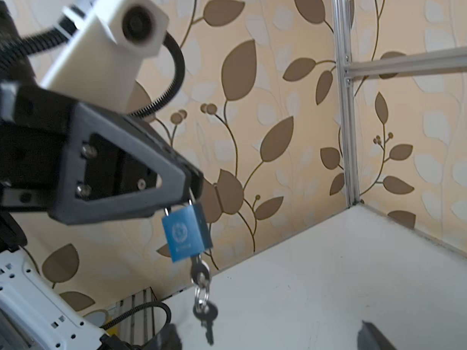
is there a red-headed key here No
Give a pixel on the small blue padlock, and its distance along the optical axis in meters. x=186, y=232, 0.135 metres
At which pixel can you see a silver key, and how far away, in meters? x=200, y=274, 0.134 metres
